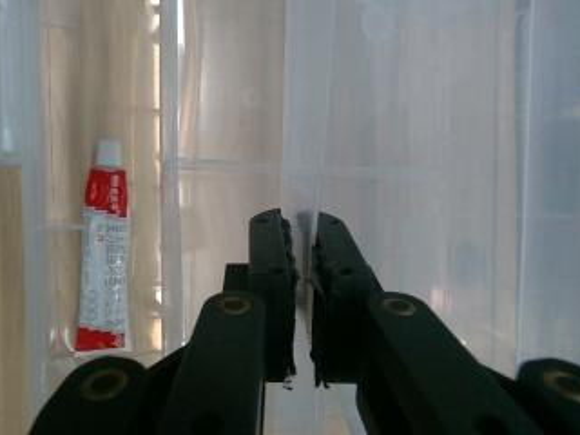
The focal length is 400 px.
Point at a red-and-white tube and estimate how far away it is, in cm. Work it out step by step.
Position in the image: (102, 325)
Edge pixels: (84, 247), (127, 247)
Size in pixels = 127 - 84 = 43 px
Physical size ≈ 2.5 cm
Depth = focal length × physical size / size in pixels = 400 × 2.5 / 43 = 23.3 cm
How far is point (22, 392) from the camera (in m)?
0.238
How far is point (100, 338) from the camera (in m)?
0.246
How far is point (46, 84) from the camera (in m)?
0.239
